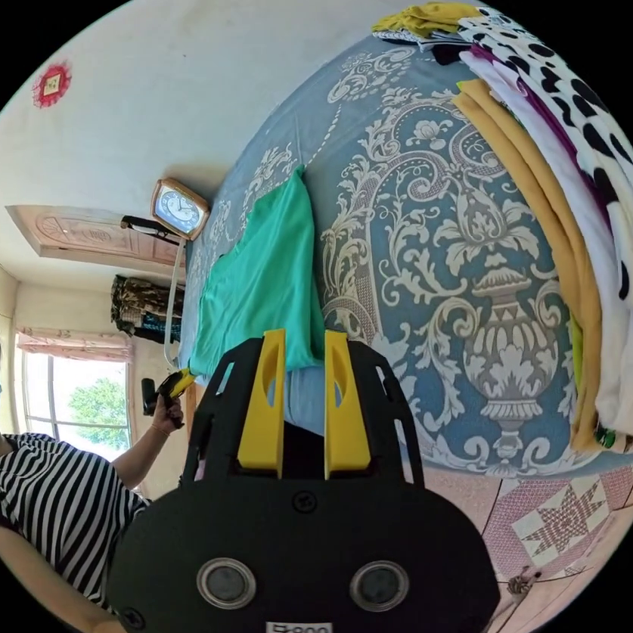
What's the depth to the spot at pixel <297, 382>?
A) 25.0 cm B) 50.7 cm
A)
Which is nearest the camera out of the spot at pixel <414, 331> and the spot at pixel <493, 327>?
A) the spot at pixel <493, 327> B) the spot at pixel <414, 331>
A)
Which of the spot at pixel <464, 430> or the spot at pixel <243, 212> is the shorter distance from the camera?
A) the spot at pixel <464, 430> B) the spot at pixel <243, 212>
A)
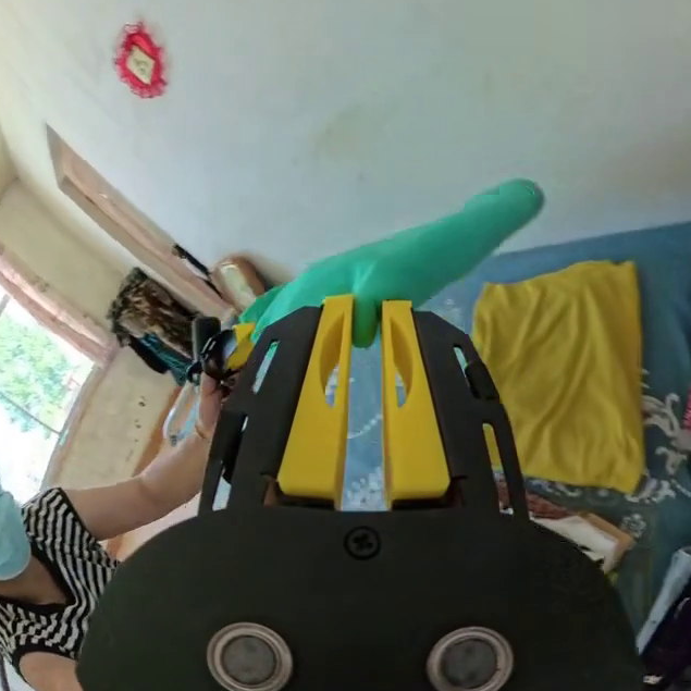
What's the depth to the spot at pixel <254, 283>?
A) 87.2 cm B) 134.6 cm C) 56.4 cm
B)
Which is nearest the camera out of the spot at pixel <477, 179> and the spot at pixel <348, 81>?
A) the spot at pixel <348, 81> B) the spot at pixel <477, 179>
A)
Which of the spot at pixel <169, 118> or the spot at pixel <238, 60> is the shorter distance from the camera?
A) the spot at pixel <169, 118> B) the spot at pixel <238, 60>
B)
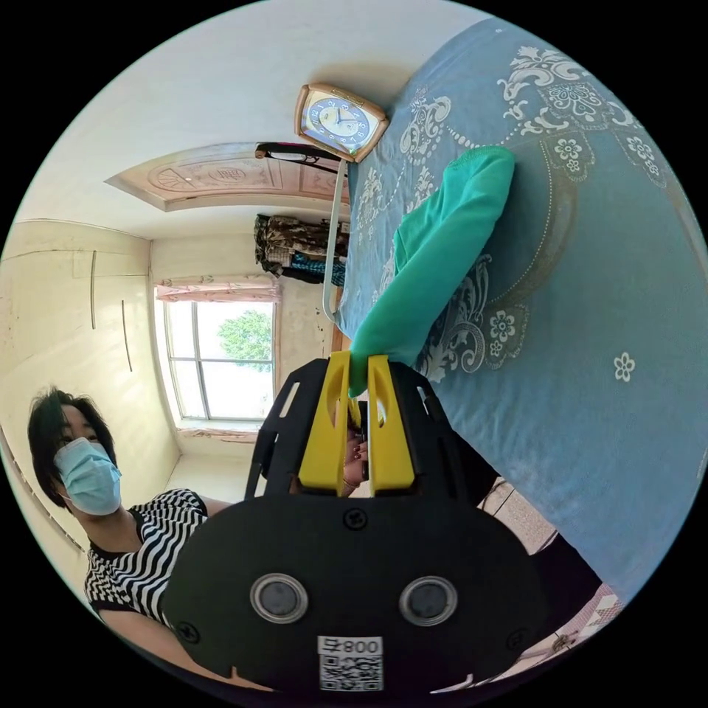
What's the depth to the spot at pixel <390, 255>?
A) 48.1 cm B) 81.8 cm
A)
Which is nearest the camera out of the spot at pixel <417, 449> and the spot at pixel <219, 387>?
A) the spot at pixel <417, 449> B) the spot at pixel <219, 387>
A)
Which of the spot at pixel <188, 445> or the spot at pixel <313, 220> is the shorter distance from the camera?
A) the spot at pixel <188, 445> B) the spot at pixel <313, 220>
B)
